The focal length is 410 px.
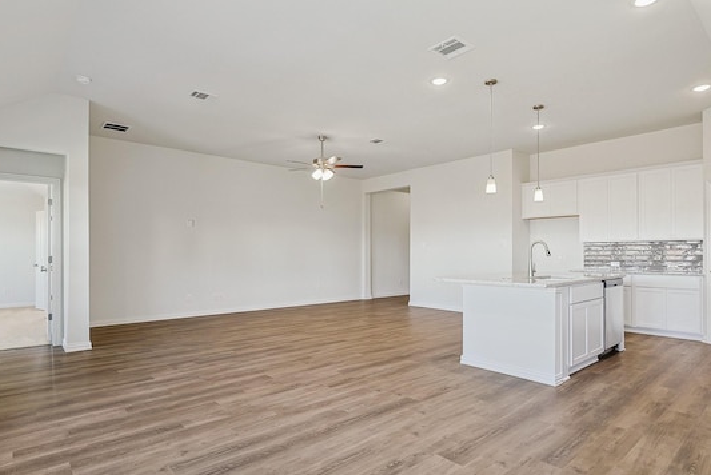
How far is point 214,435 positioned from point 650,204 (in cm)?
644

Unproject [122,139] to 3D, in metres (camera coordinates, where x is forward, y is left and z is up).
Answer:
(6.73, 3.85, 1.61)

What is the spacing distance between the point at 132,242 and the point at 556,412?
6.65m

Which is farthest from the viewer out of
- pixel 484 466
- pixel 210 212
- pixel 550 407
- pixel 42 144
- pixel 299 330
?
pixel 210 212

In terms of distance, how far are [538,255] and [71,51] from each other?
25.0 ft

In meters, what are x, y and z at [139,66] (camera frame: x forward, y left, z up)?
(4.06, 2.14, 1.69)

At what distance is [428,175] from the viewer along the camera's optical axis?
9.00 meters

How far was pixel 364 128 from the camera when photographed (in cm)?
623

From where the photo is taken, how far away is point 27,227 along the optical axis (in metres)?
9.23

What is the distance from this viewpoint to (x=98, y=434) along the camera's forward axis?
8.75ft

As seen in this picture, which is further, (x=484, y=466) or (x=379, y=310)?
(x=379, y=310)

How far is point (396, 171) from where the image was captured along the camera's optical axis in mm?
9508

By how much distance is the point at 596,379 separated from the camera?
12.7 ft

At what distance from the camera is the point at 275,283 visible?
344 inches

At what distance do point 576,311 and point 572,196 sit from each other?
3471 mm

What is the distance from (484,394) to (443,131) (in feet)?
13.7

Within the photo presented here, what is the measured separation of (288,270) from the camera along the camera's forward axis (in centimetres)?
896

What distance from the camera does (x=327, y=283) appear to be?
9.67m

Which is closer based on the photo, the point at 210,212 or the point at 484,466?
the point at 484,466

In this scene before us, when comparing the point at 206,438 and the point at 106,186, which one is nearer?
the point at 206,438

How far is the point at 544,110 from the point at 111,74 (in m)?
5.12

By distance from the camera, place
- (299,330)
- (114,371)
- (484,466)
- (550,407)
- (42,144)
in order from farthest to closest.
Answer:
(299,330) > (42,144) > (114,371) > (550,407) > (484,466)

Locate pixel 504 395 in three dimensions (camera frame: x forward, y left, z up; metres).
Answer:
(3.43, -1.26, -1.34)
